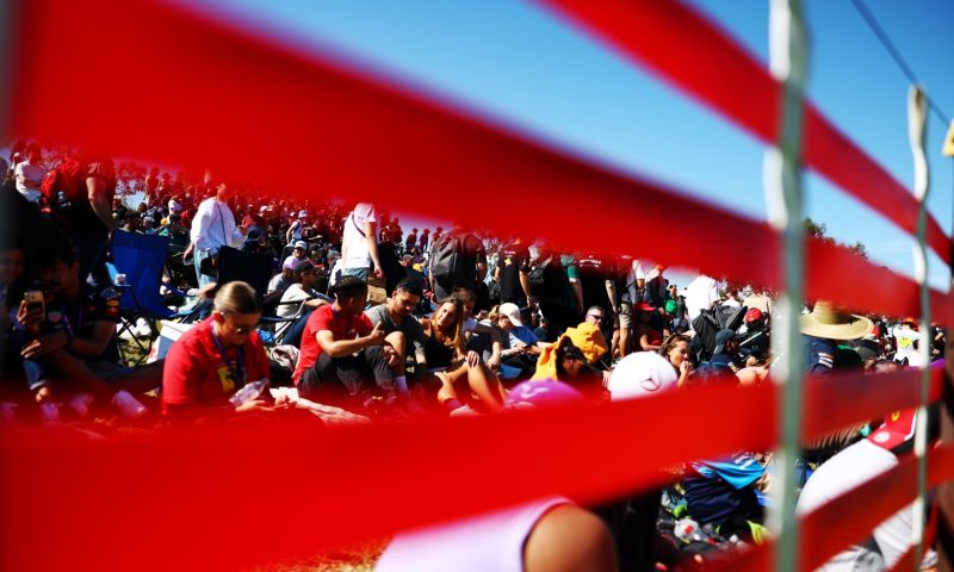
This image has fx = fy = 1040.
From the camera's point of view, is the seated spectator at (76, 342) more than 3 m away? Write 1 for yes and 0 for no. -> 1
When you look at this picture and think about how far things are from the camera, which would you say is nearer, the baseball cap at (642, 375) or point (156, 84)? -> Point (156, 84).
How far is the baseball cap at (642, 375) from the seated spectator at (76, 342)? -> 2.69 m.
Camera distance of point (460, 447)? -> 2.03 m.
How far does point (264, 157) lie from the point of view of this shot? -> 1.92 m.
Point (625, 231) is how far from the camera? -> 2.16 m.
